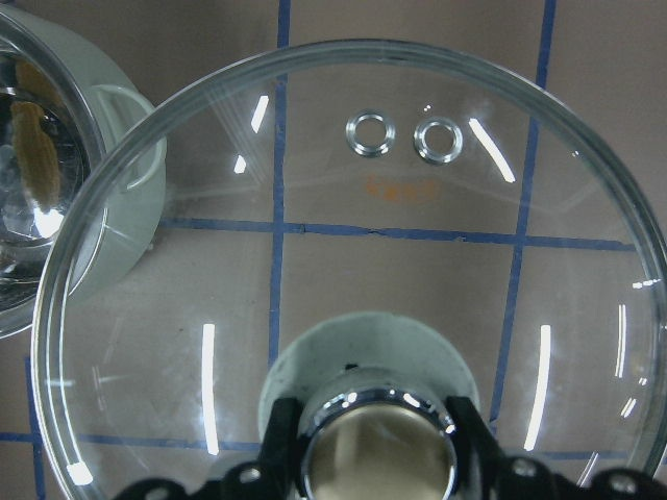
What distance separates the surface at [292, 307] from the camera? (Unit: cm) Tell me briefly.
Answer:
The camera is separated from the surface at [292, 307] by 48.3 cm.
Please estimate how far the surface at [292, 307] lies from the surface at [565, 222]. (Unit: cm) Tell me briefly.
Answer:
As the crow flies, the surface at [292, 307] to the surface at [565, 222] is 28.2 cm.
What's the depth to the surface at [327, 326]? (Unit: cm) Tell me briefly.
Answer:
The estimated depth of the surface at [327, 326] from the camera is 16.5 cm.
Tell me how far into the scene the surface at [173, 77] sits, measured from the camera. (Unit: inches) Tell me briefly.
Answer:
The range from the camera to the surface at [173, 77] is 17.1 in.
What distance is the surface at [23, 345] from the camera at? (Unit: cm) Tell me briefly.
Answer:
In camera coordinates, the surface at [23, 345] has a depth of 48.6 cm.
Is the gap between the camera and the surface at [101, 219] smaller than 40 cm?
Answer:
Yep
